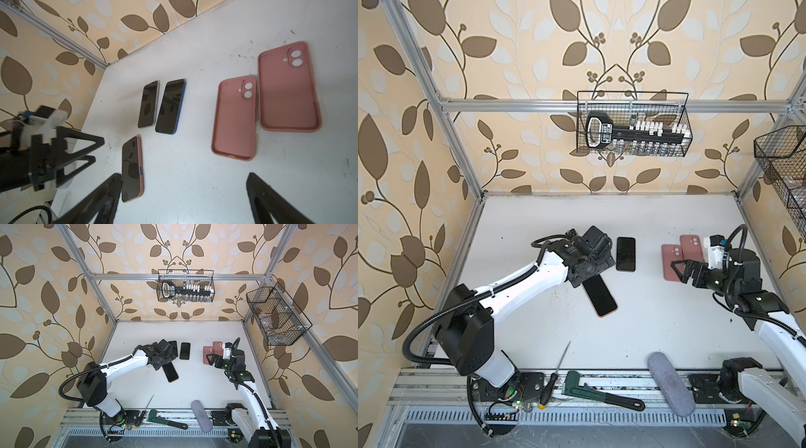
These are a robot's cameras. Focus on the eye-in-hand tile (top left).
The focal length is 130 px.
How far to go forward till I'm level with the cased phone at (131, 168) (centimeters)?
about 17.6cm
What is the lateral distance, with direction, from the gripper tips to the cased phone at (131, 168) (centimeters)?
left 13.8cm
